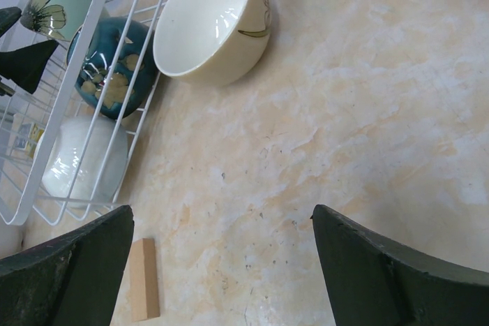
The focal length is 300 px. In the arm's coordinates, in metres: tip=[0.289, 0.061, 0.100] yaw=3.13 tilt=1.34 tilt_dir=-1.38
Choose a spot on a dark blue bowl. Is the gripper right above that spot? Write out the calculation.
Dark blue bowl: pixel (110, 26)
Where the gripper would land: (305, 236)
Offset right in the picture ≈ -0.159 m
Offset up in the picture ≈ 0.230 m
Picture right, in the arm's axes = (cos(yaw), sin(yaw)) = (cos(3.13), sin(3.13)) = (-1.000, 0.012)
Picture up, in the arm's axes = (-sin(yaw), cos(yaw)) = (-0.012, -1.000)
Move = offset right · picture right + offset up · picture up = -0.159 · (-1.000, 0.012) + 0.230 · (-0.012, -1.000) = (0.156, -0.232) m
New position = tip + move = (0.289, 0.061) + (0.156, -0.232) = (0.445, -0.171) m
Distance to move = √(0.156² + (-0.232)²) = 0.280 m
Lined up (within 0.02 m)? 0.280 ≥ 0.02, so no
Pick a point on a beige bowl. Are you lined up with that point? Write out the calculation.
Beige bowl: pixel (211, 31)
Where the gripper would land: (305, 236)
Offset right in the picture ≈ -0.065 m
Offset up in the picture ≈ 0.208 m
Picture right, in the arm's axes = (cos(yaw), sin(yaw)) = (cos(3.13), sin(3.13)) = (-1.000, 0.012)
Picture up, in the arm's axes = (-sin(yaw), cos(yaw)) = (-0.012, -1.000)
Move = offset right · picture right + offset up · picture up = -0.065 · (-1.000, 0.012) + 0.208 · (-0.012, -1.000) = (0.063, -0.209) m
New position = tip + move = (0.289, 0.061) + (0.063, -0.209) = (0.352, -0.148) m
Distance to move = √(0.063² + (-0.209)²) = 0.218 m
Lined up (within 0.02 m)? 0.218 ≥ 0.02, so no
